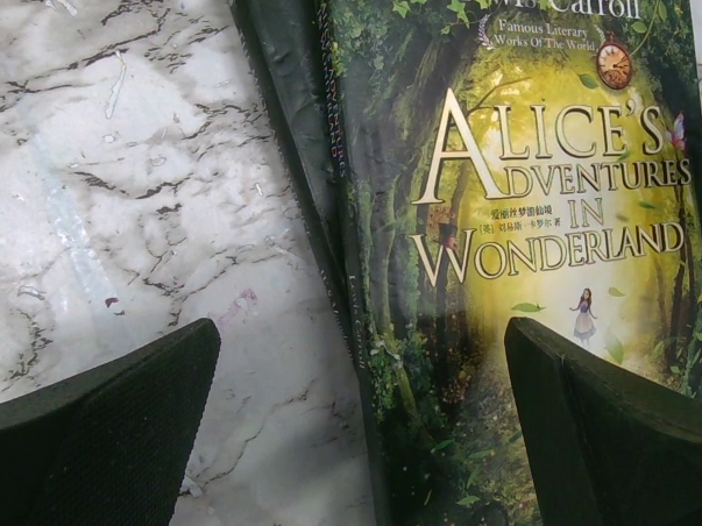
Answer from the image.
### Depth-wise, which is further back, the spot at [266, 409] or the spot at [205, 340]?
spot at [266, 409]

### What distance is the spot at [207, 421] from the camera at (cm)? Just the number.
15.7

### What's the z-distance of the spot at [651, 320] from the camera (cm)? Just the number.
17.8

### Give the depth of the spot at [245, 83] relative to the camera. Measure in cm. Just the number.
16.4

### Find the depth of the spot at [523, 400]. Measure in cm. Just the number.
12.9

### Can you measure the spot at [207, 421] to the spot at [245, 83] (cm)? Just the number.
10.7

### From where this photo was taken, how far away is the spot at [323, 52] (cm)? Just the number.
15.0

